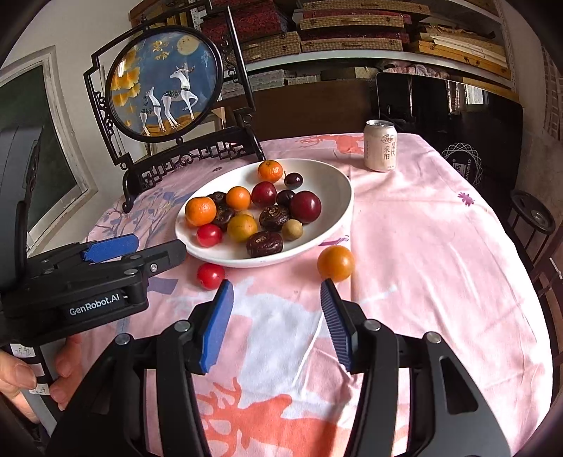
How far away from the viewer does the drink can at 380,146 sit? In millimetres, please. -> 334
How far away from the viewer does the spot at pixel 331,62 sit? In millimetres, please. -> 932
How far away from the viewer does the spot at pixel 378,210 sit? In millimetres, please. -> 277
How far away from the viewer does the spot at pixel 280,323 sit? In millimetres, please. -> 187
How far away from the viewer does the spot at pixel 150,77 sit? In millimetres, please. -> 352
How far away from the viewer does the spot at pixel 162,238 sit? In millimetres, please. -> 321
